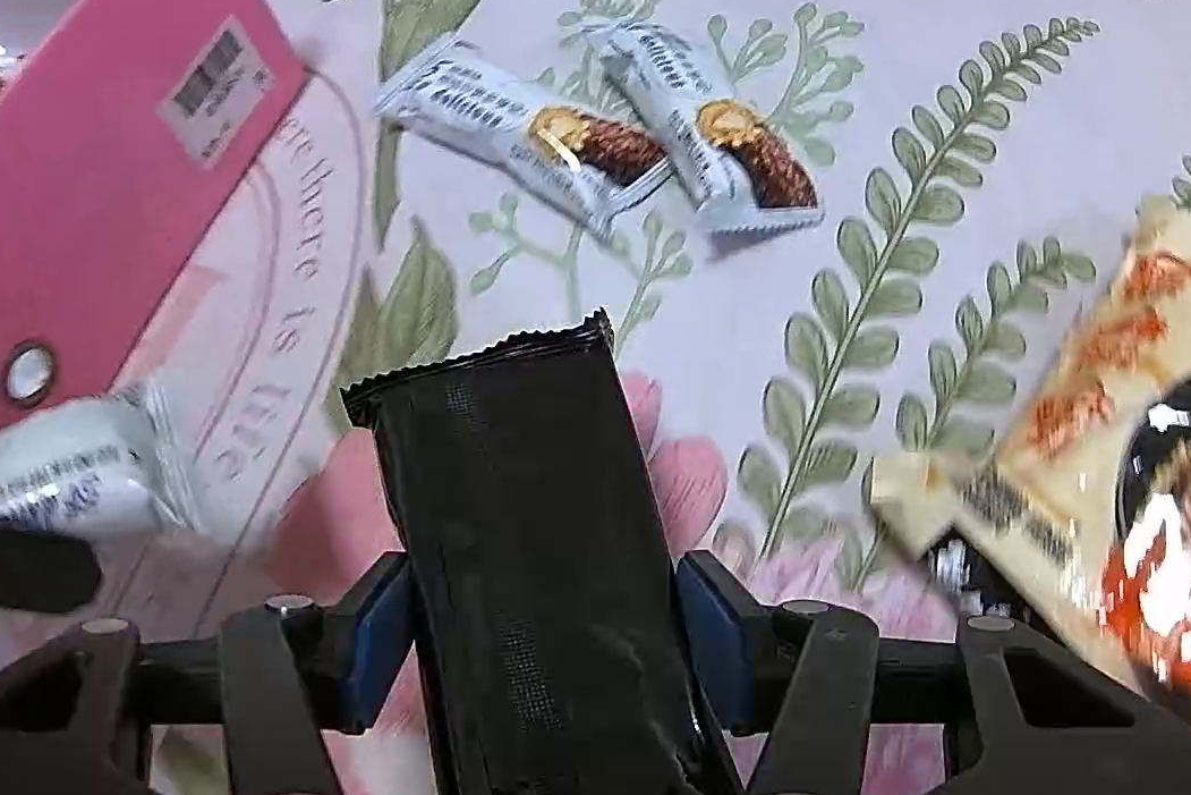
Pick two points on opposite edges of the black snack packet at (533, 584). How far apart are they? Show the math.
Physical size ≈ 4.4 cm
Endpoints: (421, 611), (668, 552)
Apparent size = √((668 − 421)² + (611 − 552)²) = 254 px
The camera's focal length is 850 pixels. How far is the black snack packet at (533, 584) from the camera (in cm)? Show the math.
Distance from the camera = focal length × physical size ÷ apparent size = 850 × 4.4 ÷ 254 = 14.7 cm
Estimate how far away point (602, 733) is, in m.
0.12
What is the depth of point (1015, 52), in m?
0.26
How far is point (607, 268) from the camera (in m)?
0.26
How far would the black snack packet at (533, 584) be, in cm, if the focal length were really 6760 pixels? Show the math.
Distance from the camera = focal length × physical size ÷ apparent size = 6760 × 4.4 ÷ 254 = 117.1 cm
